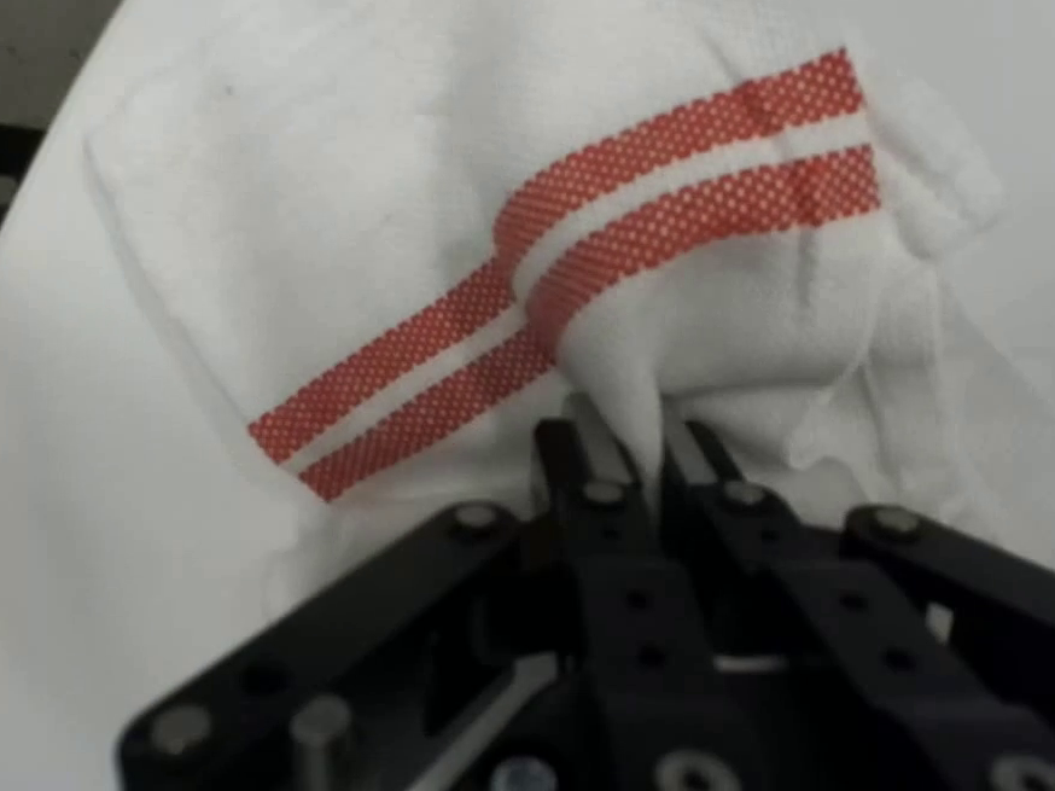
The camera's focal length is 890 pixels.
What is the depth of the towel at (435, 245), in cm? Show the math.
Real span: about 16.9 cm
Opposite edges: (122, 245), (961, 245)
Span in pixels = 961 - 122 = 839 px
Depth = focal length * real span / span in pixels = 890 * 16.9 / 839 = 17.9 cm
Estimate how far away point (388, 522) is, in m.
0.189
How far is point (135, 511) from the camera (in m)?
0.207
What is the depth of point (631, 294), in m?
0.158
